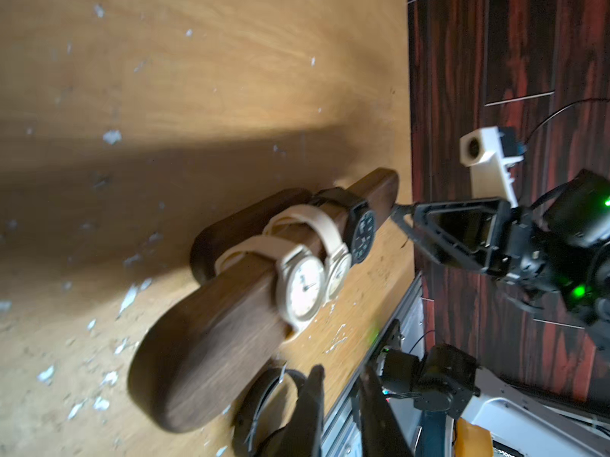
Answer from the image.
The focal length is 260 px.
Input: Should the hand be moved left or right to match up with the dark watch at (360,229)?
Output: Right
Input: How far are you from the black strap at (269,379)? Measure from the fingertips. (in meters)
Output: ~0.163 meters
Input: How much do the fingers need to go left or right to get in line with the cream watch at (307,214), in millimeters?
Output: Left by 18 millimeters
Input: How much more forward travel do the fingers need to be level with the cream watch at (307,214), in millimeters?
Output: ~81 millimeters
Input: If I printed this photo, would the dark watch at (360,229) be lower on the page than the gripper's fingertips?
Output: No
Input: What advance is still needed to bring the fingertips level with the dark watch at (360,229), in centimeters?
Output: ~10.3 centimeters
